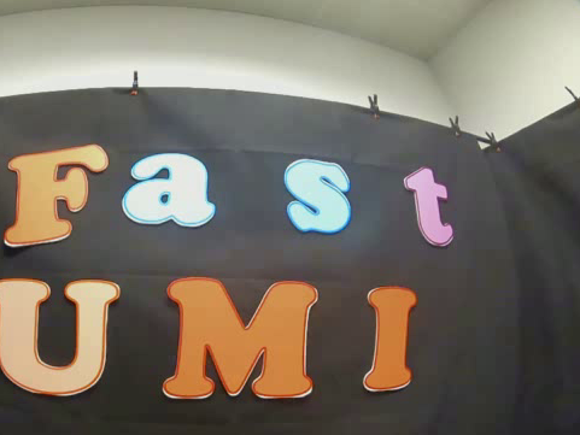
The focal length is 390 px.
Between point x=186, y=50 and point x=404, y=225, the lens is nearest to point x=404, y=225.
Point x=74, y=127 appears at a camera distance of 0.969 m.
As far as I can tell, point x=98, y=430 is 0.676 m from the camera.
In this image, the depth of point x=330, y=64 is roughly 2.280 m.
